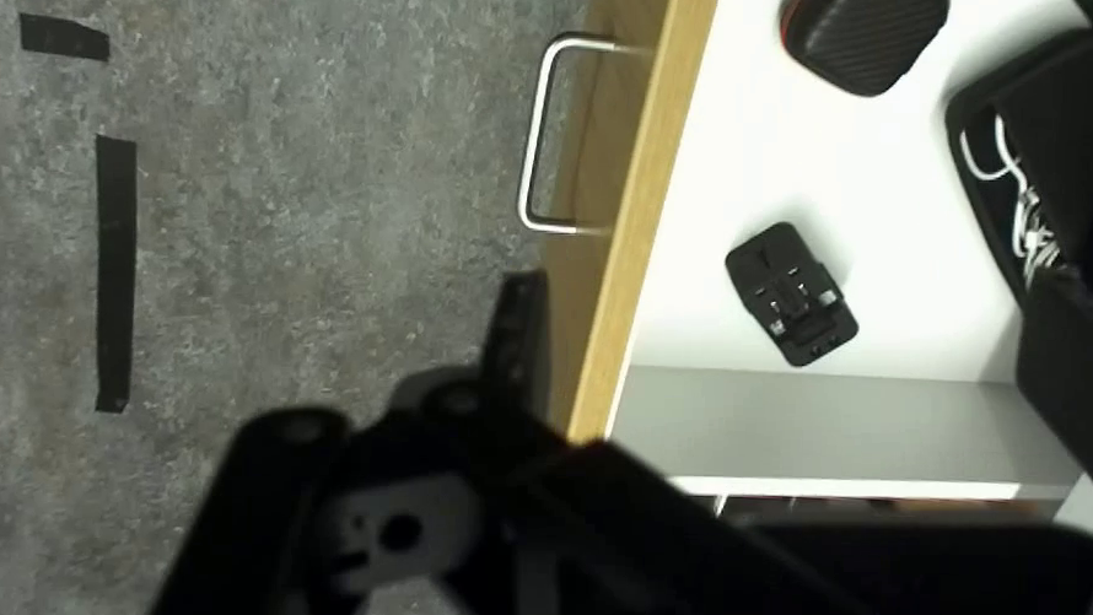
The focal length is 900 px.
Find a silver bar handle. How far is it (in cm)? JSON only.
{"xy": [536, 131], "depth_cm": 43.6}
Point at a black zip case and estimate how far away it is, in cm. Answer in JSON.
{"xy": [1061, 131], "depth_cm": 48.5}
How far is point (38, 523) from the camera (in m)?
1.540
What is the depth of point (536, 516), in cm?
8.9
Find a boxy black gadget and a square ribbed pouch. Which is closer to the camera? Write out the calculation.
Boxy black gadget: at (790, 296), depth ≈ 51.9 cm
Square ribbed pouch: at (870, 20), depth ≈ 44.5 cm
Compare the depths: 44.5 < 51.9
Answer: square ribbed pouch
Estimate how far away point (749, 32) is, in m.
0.466
